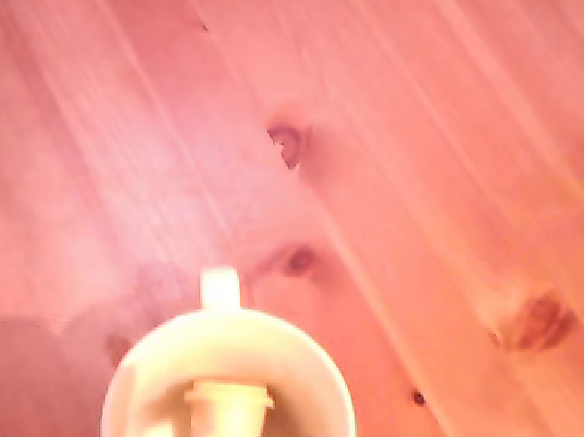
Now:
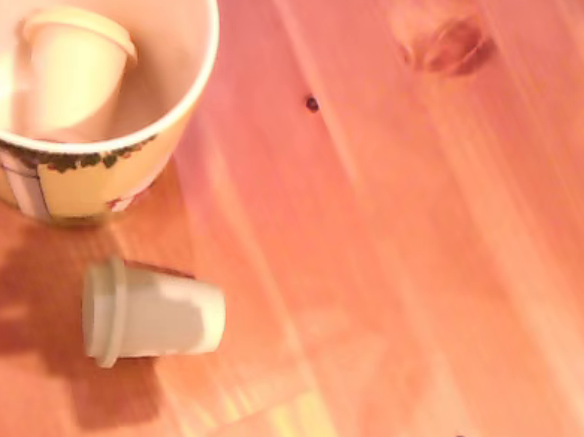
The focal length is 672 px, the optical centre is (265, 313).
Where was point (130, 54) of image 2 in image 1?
[270, 406]
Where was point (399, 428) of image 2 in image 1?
out of view
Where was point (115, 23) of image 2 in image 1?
[257, 387]
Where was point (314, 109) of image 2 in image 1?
[421, 403]
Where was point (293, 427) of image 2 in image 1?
out of view
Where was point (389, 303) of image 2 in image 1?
out of view
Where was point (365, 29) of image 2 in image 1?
[455, 322]
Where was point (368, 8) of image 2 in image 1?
[454, 303]
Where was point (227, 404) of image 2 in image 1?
out of view
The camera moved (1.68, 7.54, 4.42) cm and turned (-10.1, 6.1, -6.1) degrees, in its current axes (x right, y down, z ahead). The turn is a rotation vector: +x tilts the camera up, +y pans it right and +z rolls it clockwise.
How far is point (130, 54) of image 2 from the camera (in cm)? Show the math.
Same point in image 1: (270, 406)
Lens distortion: small
Corrected for the turn = (270, 406) rotated by (10.1, -6.1, 6.1) degrees = (195, 283)
Shift in y = 283 − 54 = 229 px
Pixels from centre = 283 − 313 = -30 px
Depth = (focal length × move down − pixels from centre × move ahead) / shift = (672 × 7.54 − (-30) × 4.42) / 229 = (5066.88 − (-132.6)) / 229 = 5199.48 / 229 = 22.7 cm
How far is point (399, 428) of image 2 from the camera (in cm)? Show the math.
Same point in image 1: out of view, so can't triangulate
Estimated depth ≈ 25.8 cm
